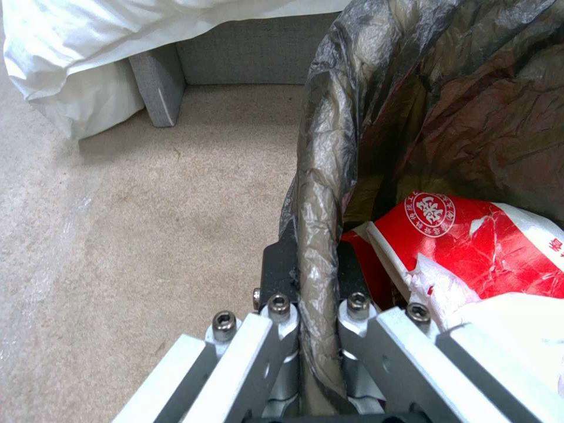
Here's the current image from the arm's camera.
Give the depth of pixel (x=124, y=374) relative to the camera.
Its depth is about 45.0 centimeters.
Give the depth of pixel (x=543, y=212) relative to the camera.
Its depth is about 20.1 centimeters.
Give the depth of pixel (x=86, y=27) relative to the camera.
Its depth is about 51.9 centimeters.
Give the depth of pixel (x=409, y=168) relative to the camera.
Its depth is about 21.7 centimeters.
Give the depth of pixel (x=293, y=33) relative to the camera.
Its depth is about 69.8 centimeters.
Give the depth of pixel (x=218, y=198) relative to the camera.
Its depth is about 61.1 centimeters.
